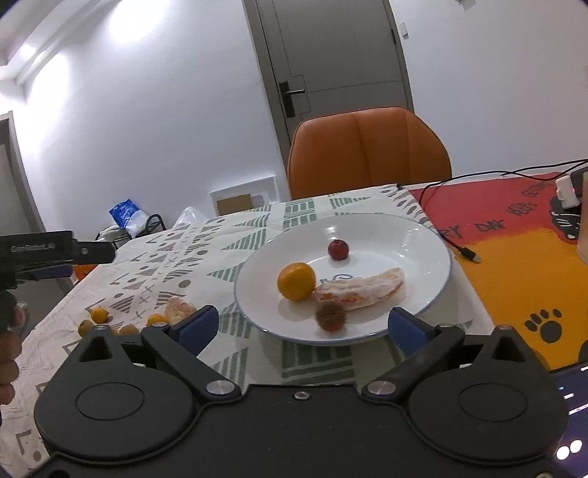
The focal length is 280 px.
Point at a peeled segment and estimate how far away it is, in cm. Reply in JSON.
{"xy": [362, 289], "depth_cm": 22.9}
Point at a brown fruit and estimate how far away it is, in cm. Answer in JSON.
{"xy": [330, 315], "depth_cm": 21.9}
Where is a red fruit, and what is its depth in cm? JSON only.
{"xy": [338, 249], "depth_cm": 31.3}
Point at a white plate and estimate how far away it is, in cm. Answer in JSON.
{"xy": [422, 235], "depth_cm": 26.9}
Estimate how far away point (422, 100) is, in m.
1.334
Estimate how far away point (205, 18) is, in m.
1.253
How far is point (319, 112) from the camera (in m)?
1.552
